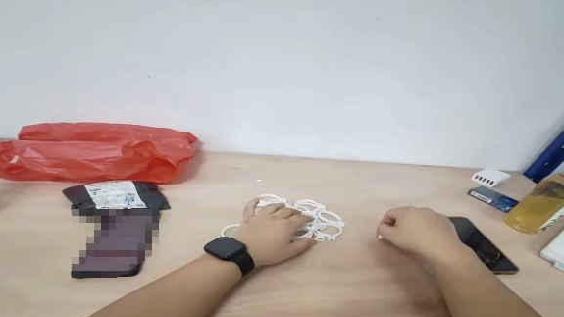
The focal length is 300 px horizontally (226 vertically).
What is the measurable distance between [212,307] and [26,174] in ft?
1.70

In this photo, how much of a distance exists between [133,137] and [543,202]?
813mm

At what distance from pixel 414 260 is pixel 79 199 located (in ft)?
1.85

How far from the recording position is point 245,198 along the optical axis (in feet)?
1.89

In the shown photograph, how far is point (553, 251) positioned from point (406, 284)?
271mm

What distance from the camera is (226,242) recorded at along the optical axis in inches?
14.04

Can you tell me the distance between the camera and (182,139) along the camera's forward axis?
699 millimetres

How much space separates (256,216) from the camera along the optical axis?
0.43 metres

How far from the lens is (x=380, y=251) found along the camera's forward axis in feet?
1.49

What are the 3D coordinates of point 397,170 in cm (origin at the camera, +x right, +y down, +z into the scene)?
(27.7, 4.3, 74.2)

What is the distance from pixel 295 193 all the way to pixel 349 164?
210mm

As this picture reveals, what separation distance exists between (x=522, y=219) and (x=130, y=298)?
67.1 centimetres

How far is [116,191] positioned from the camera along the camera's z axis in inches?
20.97

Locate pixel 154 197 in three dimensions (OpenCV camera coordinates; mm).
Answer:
(-234, 97, 544)

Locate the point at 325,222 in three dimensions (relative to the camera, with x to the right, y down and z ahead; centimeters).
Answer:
(7.2, 14.2, 48.6)

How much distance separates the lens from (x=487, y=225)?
54.1 cm

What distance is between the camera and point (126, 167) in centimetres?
57.5

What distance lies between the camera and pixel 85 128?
0.69 metres
